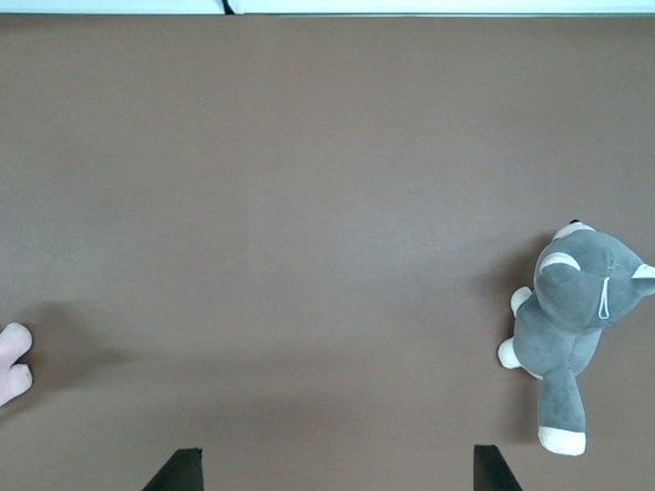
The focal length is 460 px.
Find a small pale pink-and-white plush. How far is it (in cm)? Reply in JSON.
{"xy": [2, 363], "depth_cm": 56.4}
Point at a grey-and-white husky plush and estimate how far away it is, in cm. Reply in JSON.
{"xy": [574, 320], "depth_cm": 51.4}
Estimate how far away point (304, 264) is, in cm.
62.5
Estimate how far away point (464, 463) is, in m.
0.64
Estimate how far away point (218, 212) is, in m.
0.62
